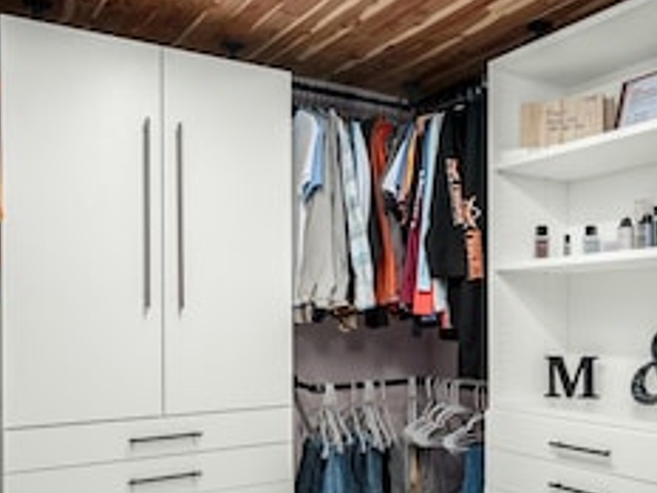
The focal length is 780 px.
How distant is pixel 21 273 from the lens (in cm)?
264

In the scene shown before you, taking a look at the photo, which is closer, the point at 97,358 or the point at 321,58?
the point at 97,358

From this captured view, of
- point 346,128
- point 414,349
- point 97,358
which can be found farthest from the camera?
point 414,349

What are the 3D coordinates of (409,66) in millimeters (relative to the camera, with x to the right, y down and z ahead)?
(396, -803, 3654)

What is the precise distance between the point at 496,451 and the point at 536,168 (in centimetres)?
107

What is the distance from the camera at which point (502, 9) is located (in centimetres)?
296

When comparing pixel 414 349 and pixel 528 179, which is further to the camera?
pixel 414 349

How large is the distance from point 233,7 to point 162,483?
1.73m

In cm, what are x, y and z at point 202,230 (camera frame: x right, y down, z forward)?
(-43, -4, 293)

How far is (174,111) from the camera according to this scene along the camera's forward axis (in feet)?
9.59

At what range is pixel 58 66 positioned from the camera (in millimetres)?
2762

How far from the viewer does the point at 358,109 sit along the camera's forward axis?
3.99 meters

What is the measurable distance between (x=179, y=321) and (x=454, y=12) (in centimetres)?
152

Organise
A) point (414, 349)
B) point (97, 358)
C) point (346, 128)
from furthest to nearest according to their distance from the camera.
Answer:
point (414, 349)
point (346, 128)
point (97, 358)

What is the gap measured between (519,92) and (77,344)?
1.87 m

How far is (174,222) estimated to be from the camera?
288cm

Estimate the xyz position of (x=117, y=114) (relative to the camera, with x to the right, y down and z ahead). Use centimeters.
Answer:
(-69, -43, 283)

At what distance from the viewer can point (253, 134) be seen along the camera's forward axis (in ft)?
10.0

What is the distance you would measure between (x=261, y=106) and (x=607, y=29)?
1.29 metres

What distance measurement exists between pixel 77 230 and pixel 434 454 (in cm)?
175

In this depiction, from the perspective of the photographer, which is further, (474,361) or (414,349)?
(414,349)

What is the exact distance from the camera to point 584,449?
236cm

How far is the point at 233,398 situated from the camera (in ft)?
9.63
